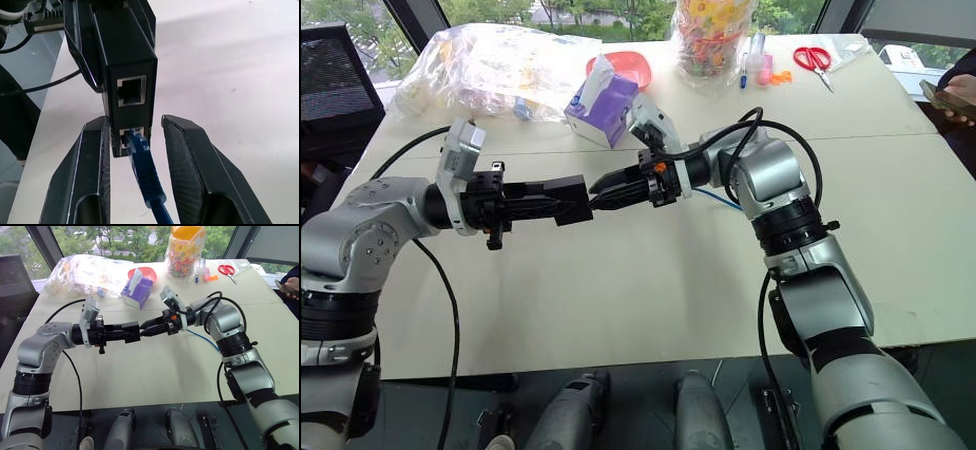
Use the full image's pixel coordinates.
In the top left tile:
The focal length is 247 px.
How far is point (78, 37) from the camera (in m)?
0.11
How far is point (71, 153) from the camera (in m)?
0.07
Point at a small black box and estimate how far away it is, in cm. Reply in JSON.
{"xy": [128, 81], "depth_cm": 9.3}
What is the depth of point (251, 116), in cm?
23.5
